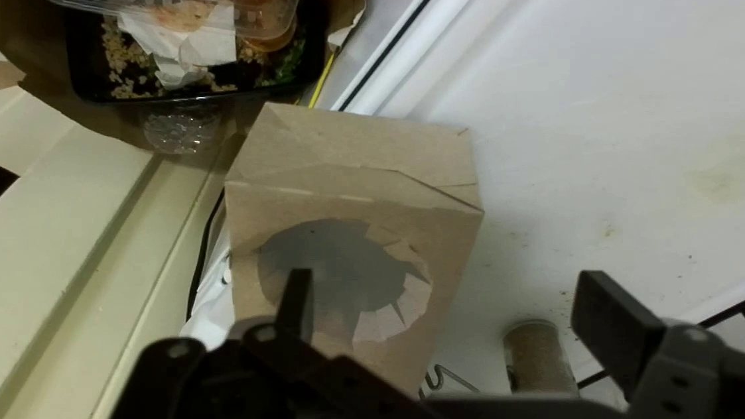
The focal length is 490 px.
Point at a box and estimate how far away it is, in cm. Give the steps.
Location: (357, 198)
Edge pixels: (226, 204), (464, 269)
Size in the image = sqrt((464 - 226)^2 + (269 - 204)^2) = 247 px
Real size: about 10.6 cm
Depth = focal length * real size / size in the image = 490 * 10.6 / 247 = 21.0 cm
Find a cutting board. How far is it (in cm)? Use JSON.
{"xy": [611, 154], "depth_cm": 25.8}
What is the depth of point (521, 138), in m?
0.26
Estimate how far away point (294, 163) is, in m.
0.21
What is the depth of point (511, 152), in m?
0.26
